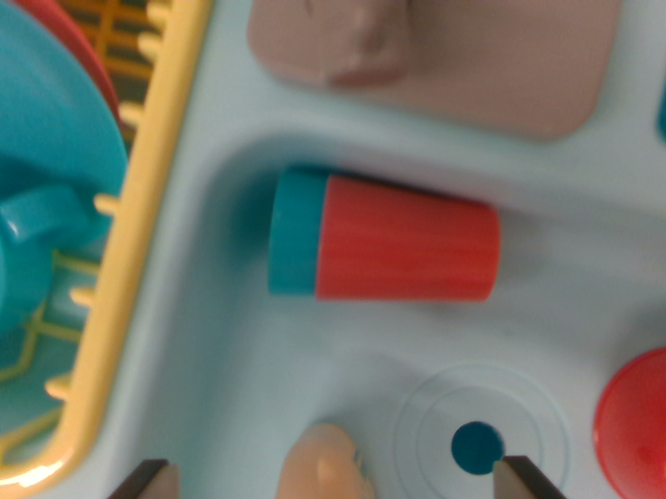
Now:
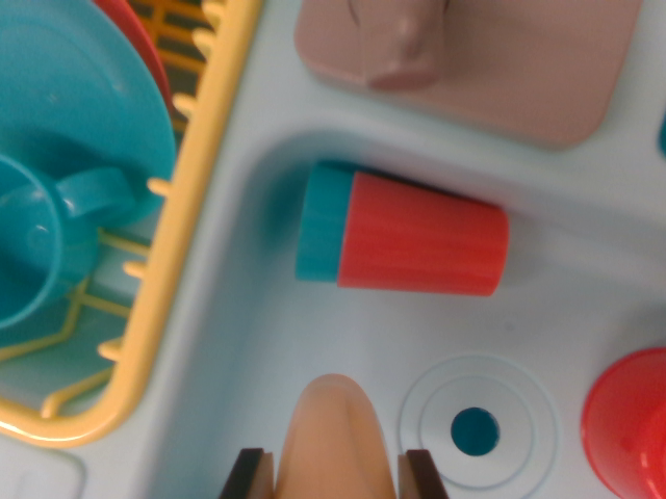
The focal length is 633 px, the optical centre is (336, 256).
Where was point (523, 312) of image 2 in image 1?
[522, 315]
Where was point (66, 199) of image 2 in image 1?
[9, 222]
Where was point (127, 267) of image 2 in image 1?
[74, 294]
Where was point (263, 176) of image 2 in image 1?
[226, 186]
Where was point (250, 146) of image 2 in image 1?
[206, 154]
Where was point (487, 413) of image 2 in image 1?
[490, 426]
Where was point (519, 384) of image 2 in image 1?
[523, 393]
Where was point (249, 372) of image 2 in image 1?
[229, 398]
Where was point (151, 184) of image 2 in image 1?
[98, 202]
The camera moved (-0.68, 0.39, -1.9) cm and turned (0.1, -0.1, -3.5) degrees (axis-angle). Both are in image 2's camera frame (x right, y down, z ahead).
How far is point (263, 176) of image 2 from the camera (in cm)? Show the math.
Same point in image 1: (226, 186)
Lens distortion: small
With the camera's turn undone = (226, 186) rotated by (-0.1, 0.1, 3.5) degrees = (232, 181)
Disparity in x = 232 - 263 = -31 px
Pixels from centre = 232 - 336 = -104 px
Depth = (focal length * move right - pixels from centre * move ahead) / disparity = (633 * (-0.68) - (-104) * (-1.9)) / (-31) = (-430.44 - 197.6) / (-31) = -628.04 / (-31) = 20.3 cm
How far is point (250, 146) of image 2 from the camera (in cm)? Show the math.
Same point in image 1: (206, 154)
Lens distortion: small
With the camera's turn undone = (206, 154) rotated by (-0.1, 0.1, 3.5) degrees = (214, 147)
Disparity in x = 214 - 250 = -36 px
Pixels from centre = 214 - 336 = -122 px
Depth = (focal length * move right - pixels from centre * move ahead) / disparity = (633 * (-0.68) - (-122) * (-1.9)) / (-36) = (-430.44 - 231.8) / (-36) = -662.24 / (-36) = 18.4 cm
